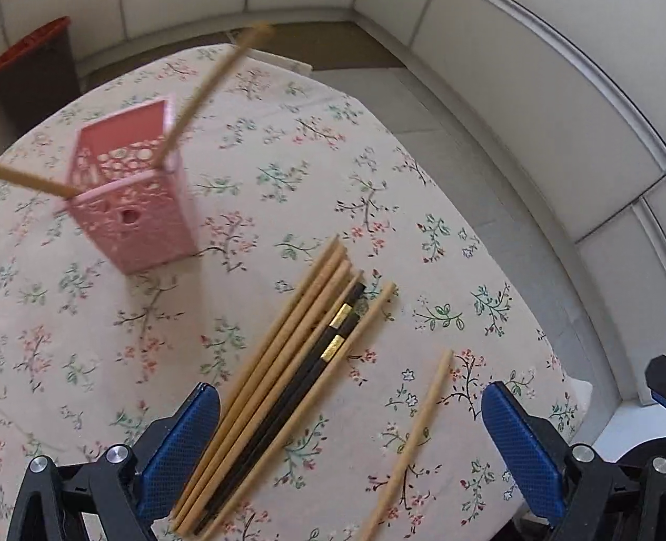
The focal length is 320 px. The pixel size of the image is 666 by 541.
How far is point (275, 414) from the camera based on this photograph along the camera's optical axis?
0.19 meters

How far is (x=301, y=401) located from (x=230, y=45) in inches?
17.82

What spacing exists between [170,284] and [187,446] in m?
0.17

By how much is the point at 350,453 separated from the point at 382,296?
115 mm

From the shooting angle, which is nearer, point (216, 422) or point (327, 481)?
point (216, 422)

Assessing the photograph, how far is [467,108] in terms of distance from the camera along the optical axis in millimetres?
747

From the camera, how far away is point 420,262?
26.5 cm

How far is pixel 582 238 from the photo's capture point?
1.781 feet

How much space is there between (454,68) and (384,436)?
0.87 metres

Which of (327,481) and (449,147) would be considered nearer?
(327,481)

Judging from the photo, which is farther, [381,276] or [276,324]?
[381,276]

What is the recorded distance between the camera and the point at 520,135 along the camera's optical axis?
0.61 metres

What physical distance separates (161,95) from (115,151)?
0.17 meters

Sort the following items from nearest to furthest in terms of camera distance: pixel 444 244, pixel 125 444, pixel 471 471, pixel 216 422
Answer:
pixel 216 422 < pixel 125 444 < pixel 471 471 < pixel 444 244

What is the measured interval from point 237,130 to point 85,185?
6.94 inches

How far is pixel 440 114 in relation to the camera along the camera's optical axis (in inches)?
31.86

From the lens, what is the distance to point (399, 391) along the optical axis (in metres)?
0.21

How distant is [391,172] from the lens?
30.4 centimetres

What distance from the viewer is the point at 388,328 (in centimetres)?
23.5

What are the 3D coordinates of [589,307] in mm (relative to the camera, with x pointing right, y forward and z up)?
(607, 589, -75)

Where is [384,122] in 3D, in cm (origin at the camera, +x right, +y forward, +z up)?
(12.1, 73.9, 36.7)

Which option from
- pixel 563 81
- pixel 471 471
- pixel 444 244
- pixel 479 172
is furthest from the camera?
pixel 479 172

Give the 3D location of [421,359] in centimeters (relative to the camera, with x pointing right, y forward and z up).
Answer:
(6.5, 22.8, -6.5)
